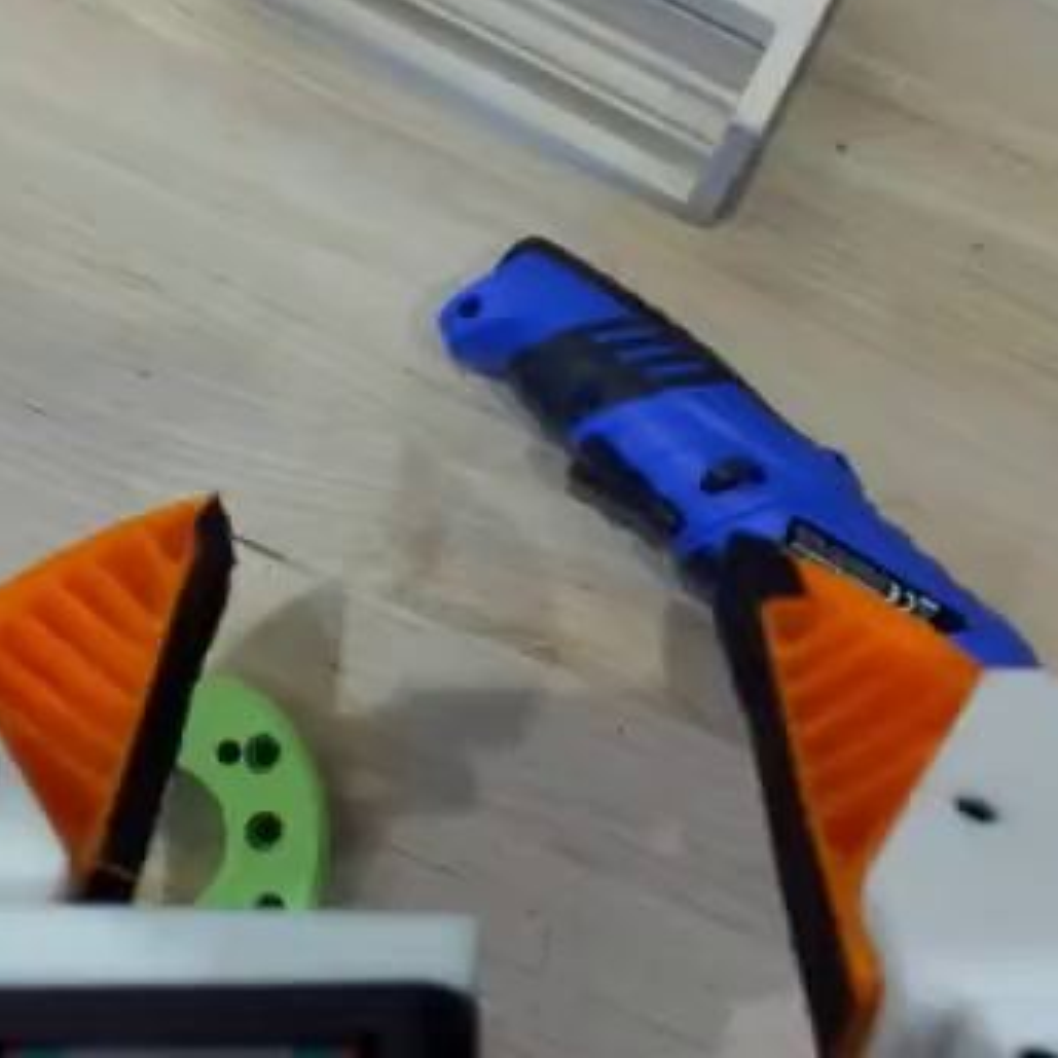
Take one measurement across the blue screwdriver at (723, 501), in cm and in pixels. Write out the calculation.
True size ≈ 4.7 cm
Endpoints: (675, 560), (787, 425)
Size in the image = √((787 − 675)² + (560 − 425)²) = 175 px
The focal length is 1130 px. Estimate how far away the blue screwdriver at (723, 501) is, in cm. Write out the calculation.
Depth = focal length × true size ÷ size in the image = 1130 × 4.7 ÷ 175 = 30.3 cm
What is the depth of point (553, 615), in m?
0.32
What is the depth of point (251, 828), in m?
0.28
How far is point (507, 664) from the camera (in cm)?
31.5
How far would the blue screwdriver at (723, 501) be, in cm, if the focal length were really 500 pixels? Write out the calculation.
Depth = focal length × true size ÷ size in the image = 500 × 4.7 ÷ 175 = 13.4 cm
